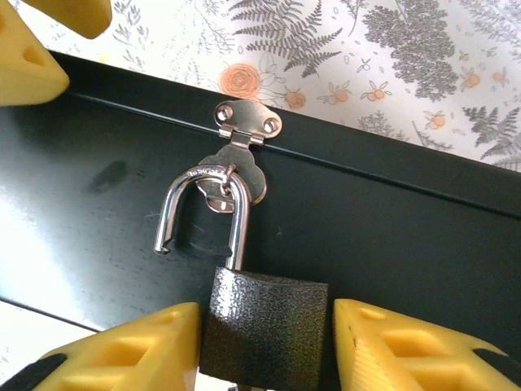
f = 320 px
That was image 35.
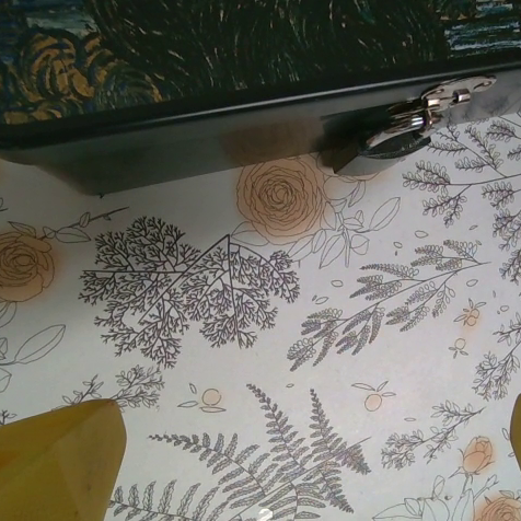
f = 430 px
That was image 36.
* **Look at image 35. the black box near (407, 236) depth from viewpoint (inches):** 3.9
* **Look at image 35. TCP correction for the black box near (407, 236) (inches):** right: 1.8, up: 0.7
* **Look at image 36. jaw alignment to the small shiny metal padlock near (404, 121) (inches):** right: 1.1, up: 2.0
